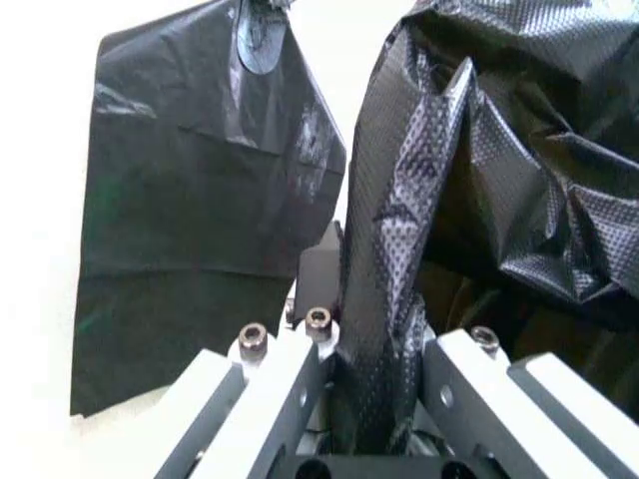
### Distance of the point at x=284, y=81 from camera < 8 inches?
no

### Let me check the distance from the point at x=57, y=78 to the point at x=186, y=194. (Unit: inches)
5 inches

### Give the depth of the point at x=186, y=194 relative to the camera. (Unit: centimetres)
34 centimetres

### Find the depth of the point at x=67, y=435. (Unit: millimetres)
368 millimetres

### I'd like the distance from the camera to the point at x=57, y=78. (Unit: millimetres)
285 millimetres

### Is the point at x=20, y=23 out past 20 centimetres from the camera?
yes

